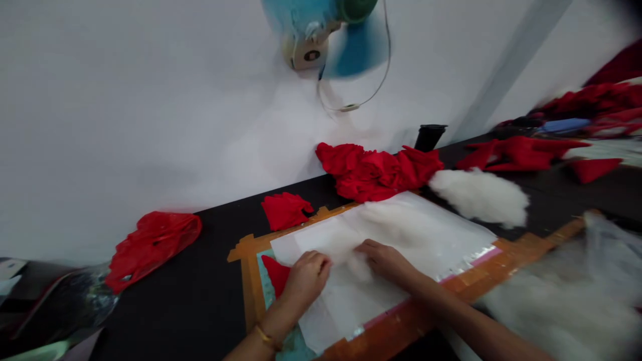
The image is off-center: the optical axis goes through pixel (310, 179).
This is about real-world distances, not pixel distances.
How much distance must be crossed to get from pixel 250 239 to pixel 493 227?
26.21 inches

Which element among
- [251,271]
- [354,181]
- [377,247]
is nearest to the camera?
[377,247]

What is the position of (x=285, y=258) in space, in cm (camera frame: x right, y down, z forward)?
(-6.4, 26.9, 40.5)

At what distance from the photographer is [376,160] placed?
518 millimetres

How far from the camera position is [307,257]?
1.066ft

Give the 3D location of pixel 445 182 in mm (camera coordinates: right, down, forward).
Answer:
(394, 8, 459)

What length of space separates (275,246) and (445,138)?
114.6cm

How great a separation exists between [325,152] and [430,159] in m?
0.351

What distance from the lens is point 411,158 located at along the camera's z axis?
564 mm

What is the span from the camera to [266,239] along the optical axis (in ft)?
1.531

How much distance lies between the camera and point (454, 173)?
0.458 m

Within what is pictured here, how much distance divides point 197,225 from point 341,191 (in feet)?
1.652

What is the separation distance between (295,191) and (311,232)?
470mm

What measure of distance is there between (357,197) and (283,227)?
263 millimetres

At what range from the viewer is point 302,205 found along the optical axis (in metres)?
0.482

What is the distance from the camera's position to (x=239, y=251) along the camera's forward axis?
1.449ft

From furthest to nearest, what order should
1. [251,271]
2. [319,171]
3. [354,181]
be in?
1. [319,171]
2. [354,181]
3. [251,271]

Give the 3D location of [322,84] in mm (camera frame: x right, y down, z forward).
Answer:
(36, -369, 459)

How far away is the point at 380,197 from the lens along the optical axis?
0.523 meters

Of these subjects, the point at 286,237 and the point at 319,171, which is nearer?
the point at 286,237

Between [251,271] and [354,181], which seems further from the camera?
[354,181]

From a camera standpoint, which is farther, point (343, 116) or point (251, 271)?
point (343, 116)

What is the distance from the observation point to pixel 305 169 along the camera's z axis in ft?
2.197
